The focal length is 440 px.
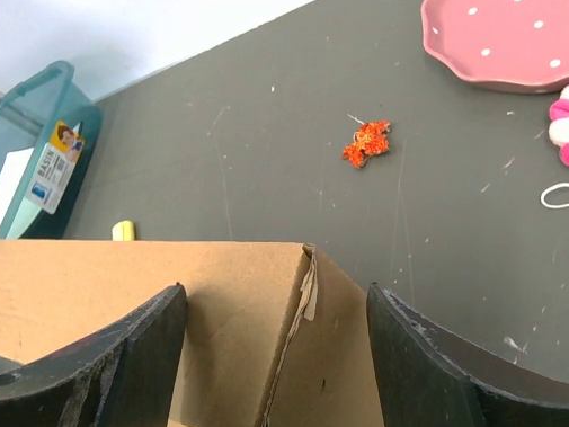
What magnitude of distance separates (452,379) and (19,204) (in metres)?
0.575

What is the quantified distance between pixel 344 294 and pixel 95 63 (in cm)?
68.1

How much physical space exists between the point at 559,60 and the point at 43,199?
1.887 ft

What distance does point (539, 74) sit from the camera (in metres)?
0.304

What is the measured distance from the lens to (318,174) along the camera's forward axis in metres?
0.391

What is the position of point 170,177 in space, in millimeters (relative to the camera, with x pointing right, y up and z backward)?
(-132, 42, -519)

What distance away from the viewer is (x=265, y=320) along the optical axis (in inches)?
5.02

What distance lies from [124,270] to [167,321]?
2.46 inches

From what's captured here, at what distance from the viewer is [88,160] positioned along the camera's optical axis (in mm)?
654

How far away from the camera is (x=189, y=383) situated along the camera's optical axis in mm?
130

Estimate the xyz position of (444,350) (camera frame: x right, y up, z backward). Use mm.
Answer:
(34, -29, -91)

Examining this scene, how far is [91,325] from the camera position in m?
0.170

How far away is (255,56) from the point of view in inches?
21.00

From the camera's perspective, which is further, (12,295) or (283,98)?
(283,98)

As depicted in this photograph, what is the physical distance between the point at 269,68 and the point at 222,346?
1.404 feet

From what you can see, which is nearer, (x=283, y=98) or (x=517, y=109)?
(x=517, y=109)

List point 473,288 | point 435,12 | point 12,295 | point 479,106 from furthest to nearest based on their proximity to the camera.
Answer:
point 435,12 > point 479,106 > point 473,288 > point 12,295

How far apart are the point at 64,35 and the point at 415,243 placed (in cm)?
60.4

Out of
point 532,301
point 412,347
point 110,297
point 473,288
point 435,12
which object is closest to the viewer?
point 412,347

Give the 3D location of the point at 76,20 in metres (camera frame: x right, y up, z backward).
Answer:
(-0.289, 0.267, -0.623)

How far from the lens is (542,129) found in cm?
29.5

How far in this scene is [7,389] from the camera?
0.066 m
